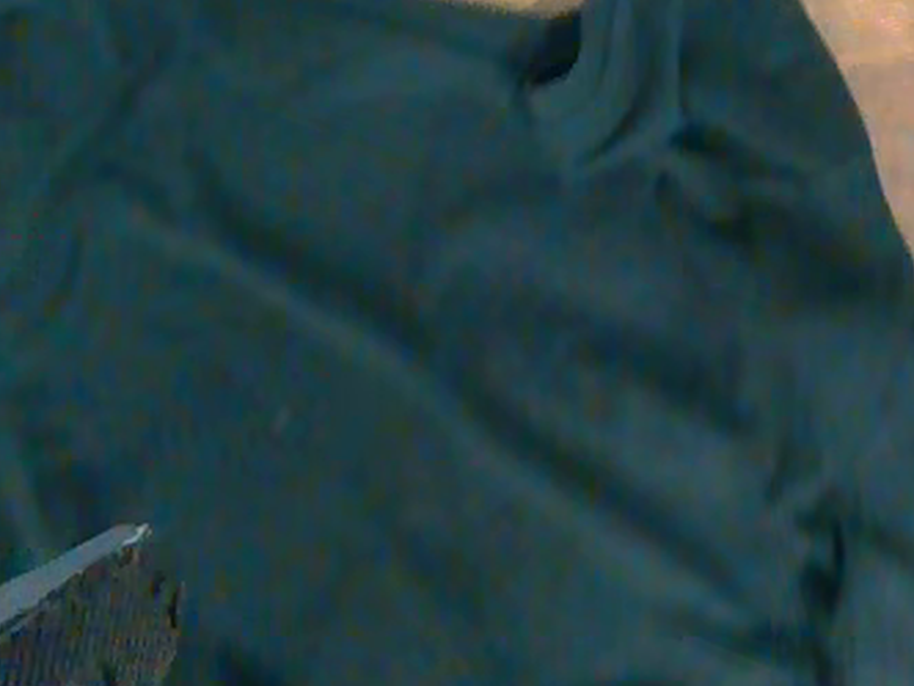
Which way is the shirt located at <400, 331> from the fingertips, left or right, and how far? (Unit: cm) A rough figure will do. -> Close to 9 centimetres left.
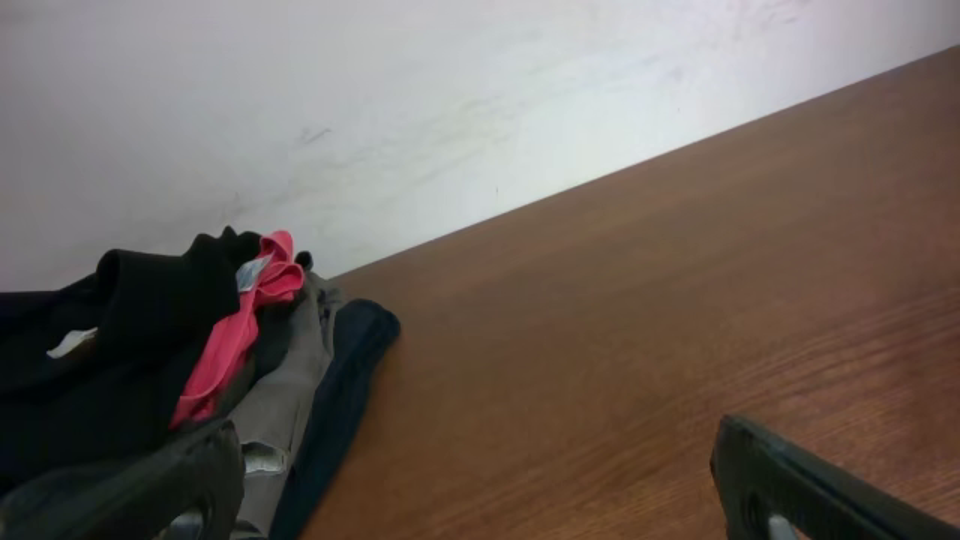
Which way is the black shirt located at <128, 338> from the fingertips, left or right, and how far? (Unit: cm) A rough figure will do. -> Close to 20 centimetres left.
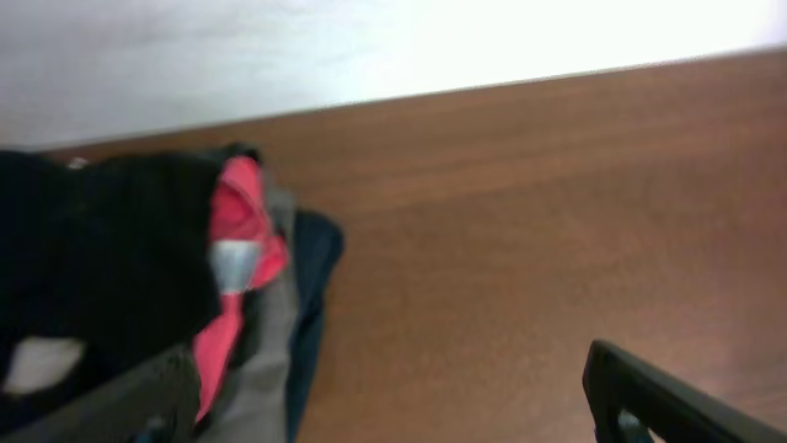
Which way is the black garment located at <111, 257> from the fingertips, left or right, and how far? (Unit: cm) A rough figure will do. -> Close to 17 centimetres left.
